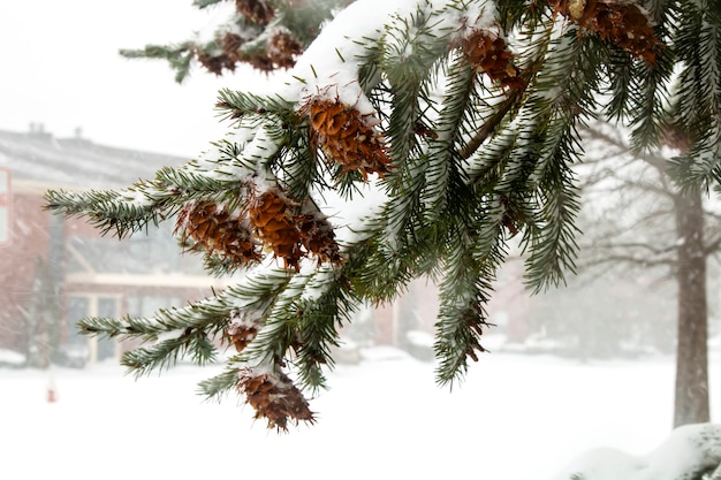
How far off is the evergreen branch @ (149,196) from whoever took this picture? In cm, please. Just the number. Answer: 70.9
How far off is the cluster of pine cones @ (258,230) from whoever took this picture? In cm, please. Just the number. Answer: 66.8
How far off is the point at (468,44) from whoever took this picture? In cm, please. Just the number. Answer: 71.5
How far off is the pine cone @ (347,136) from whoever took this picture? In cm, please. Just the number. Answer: 65.3
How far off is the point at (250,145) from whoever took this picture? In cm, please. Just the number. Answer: 69.1
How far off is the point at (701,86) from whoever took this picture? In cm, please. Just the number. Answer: 90.7
